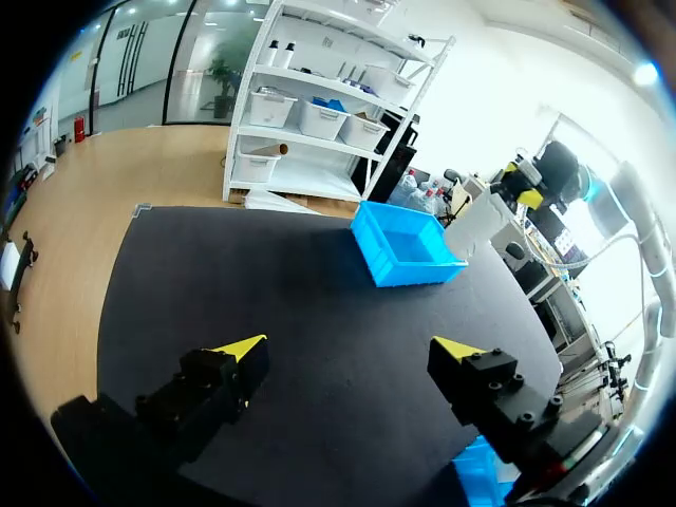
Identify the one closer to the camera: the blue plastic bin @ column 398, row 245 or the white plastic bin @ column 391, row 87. blue plastic bin
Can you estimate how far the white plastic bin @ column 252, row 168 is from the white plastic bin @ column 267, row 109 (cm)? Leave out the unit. 42
